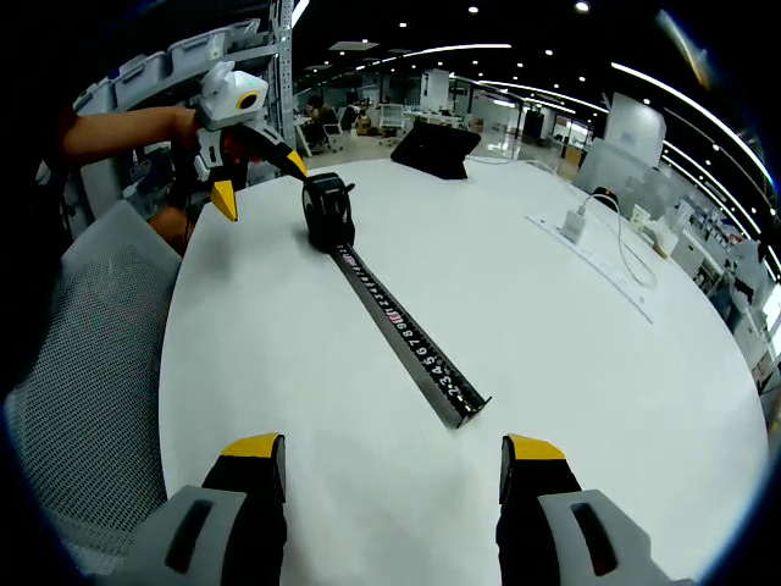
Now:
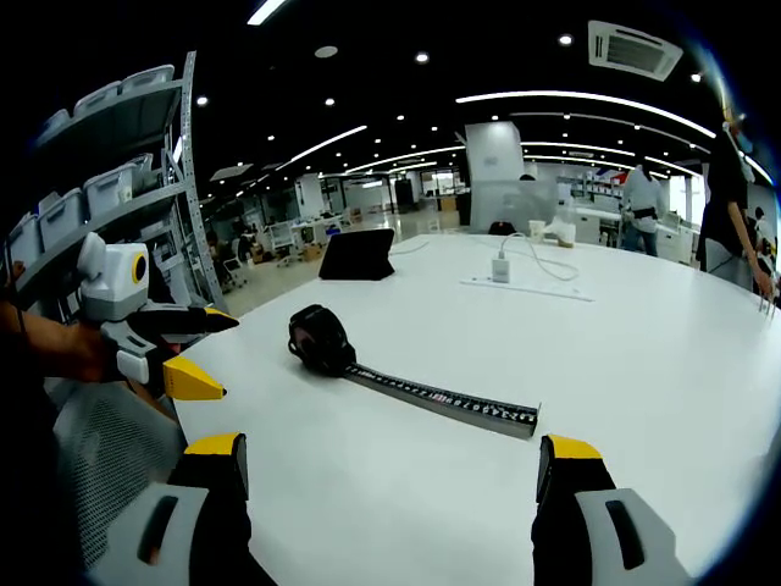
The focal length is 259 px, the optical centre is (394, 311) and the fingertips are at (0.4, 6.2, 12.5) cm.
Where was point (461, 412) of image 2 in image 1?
[404, 346]
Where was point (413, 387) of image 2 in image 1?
[380, 292]
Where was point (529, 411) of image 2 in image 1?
[473, 396]
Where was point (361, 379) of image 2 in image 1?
[342, 262]
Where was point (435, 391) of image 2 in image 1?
[397, 308]
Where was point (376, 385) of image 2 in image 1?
[349, 273]
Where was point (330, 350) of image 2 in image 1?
[328, 221]
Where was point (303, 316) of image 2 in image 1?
[313, 180]
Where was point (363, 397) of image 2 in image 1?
[331, 279]
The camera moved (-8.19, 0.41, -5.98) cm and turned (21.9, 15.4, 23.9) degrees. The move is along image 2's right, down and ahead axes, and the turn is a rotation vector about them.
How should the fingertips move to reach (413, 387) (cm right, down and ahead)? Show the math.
Same point in image 1: (380, 292)
Lens distortion: small
Without the rotation = (380, 292) rotated by (-21.9, -15.4, -23.9) degrees = (321, 417)
Shift in x = 321 - 413 = -92 px
Pixels from centre = 321 - 394 = -73 px
Depth = (focal length * move right - pixels from centre * move ahead) / shift = (259 * (-8.19) - (-73) * (-5.98)) / (-92) = (-2121.21 - 436.54) / (-92) = -2557.75 / (-92) = 27.8 cm
Right of the camera ~ 2.1 cm
Down from the camera ~ 8.4 cm
Offset = (right, down, depth) - fingertips = (2.1, 8.4, 27.8) - (0.4, 6.2, 12.5) = (1.7, 2.2, 15.3) cm
Between the fingers? no
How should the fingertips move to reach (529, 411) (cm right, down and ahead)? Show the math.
Same point in image 1: (473, 396)
Lens distortion: too large to triangulate
Estimated depth ~ 20.5 cm
Right of the camera ~ 12.6 cm
Down from the camera ~ 9.3 cm
Offset = (right, down, depth) - fingertips = (12.6, 9.3, 20.5) - (0.4, 6.2, 12.5) = (12.2, 3.1, 8.0) cm
Between the fingers? no
